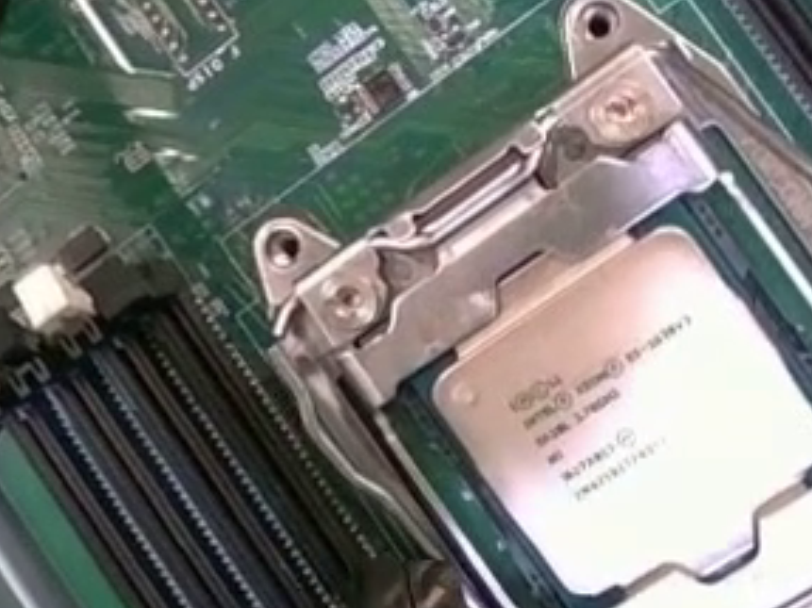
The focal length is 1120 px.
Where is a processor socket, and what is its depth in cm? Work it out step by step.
Pixel: (632, 391)
Endpoints: (547, 291), (728, 562)
Size in pixels = sqrt((728 - 547)**2 + (562 - 291)**2) = 326 px
Physical size ~ 4.4 cm
Depth = focal length * physical size / size in pixels = 1120 * 4.4 / 326 = 15.1 cm
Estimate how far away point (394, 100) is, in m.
0.163
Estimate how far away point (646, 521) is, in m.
0.152
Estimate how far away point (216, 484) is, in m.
0.171
